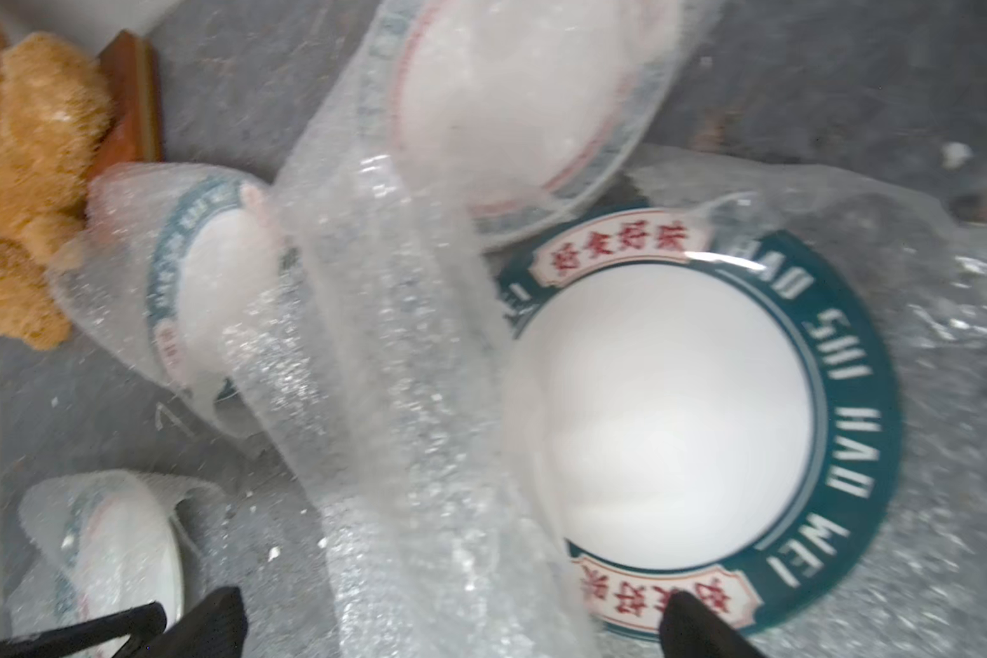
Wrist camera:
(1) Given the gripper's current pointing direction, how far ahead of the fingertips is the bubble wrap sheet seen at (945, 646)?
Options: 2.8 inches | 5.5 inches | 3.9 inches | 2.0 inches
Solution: 2.0 inches
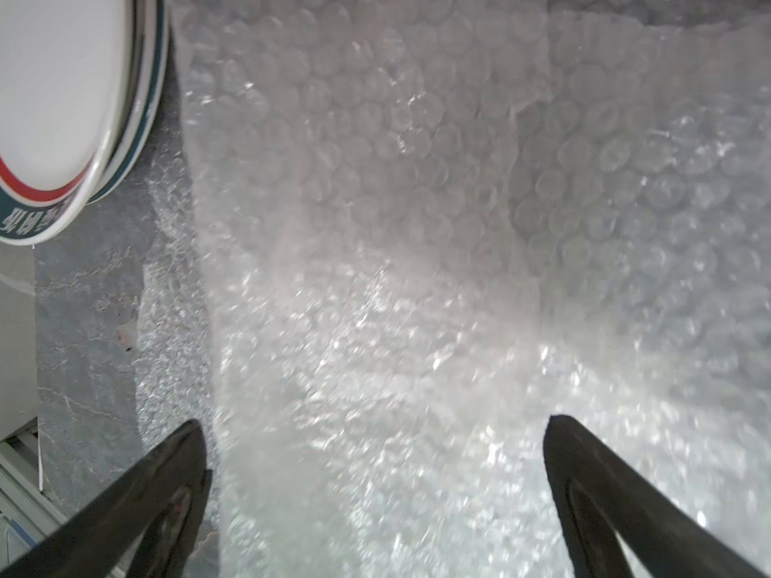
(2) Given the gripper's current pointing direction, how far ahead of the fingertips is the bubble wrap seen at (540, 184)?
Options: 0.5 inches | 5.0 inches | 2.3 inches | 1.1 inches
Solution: 2.3 inches
